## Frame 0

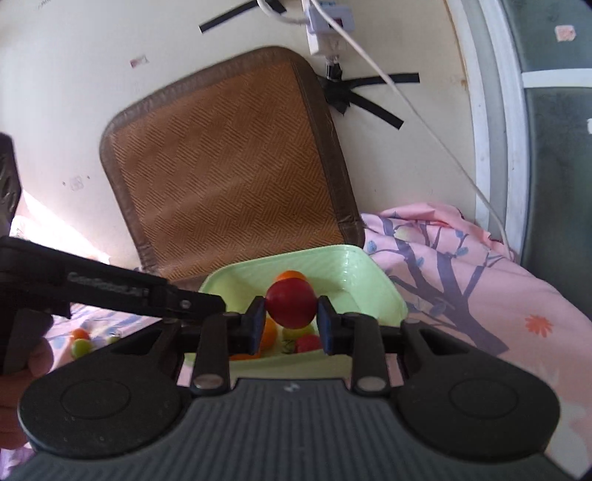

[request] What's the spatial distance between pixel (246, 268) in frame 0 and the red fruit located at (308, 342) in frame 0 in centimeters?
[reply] approximately 14.1 centimetres
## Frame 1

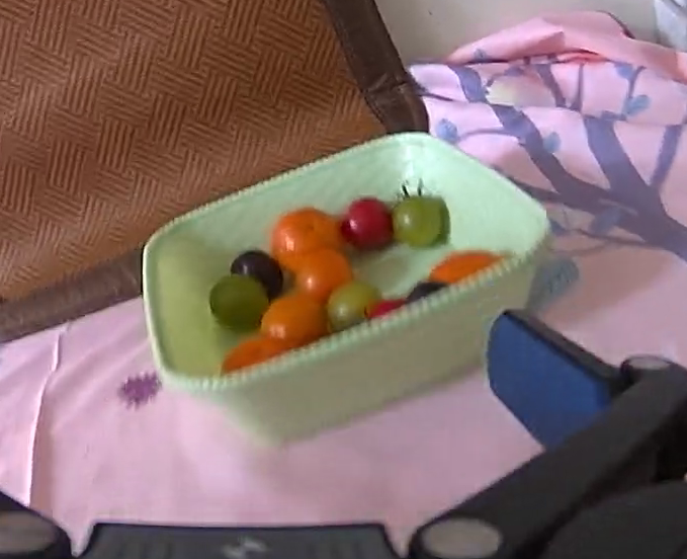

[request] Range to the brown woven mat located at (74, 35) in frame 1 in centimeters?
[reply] approximately 46.8 centimetres
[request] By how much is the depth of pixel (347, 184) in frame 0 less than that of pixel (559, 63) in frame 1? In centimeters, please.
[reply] 13.8 centimetres
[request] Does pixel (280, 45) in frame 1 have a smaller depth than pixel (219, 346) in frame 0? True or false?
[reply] false
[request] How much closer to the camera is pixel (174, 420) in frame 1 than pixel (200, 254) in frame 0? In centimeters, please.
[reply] 9.7 centimetres
